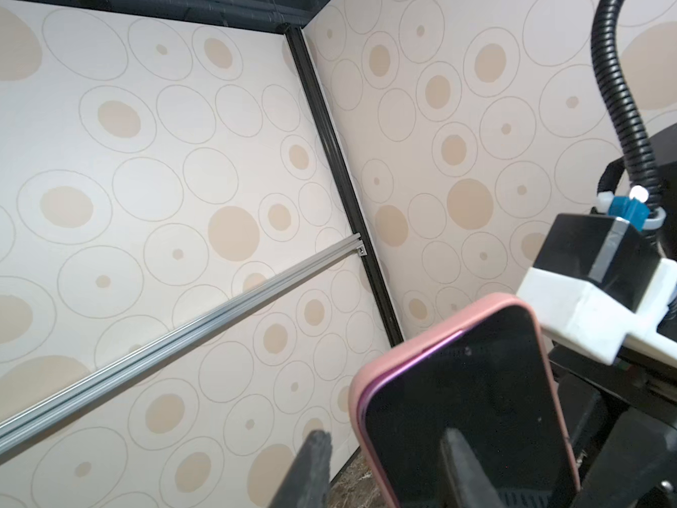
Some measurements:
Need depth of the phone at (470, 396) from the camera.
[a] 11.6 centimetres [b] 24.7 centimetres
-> [a] 11.6 centimetres
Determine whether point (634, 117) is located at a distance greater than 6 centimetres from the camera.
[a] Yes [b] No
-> [a] Yes
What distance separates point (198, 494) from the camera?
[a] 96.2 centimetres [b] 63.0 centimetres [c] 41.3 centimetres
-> [b] 63.0 centimetres
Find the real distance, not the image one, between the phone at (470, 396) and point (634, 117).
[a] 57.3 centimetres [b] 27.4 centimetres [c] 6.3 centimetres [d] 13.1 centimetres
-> [d] 13.1 centimetres
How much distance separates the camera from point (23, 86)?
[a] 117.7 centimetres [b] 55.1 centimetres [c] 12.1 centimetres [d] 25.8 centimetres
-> [b] 55.1 centimetres
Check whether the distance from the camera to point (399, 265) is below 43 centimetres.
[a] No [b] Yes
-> [a] No
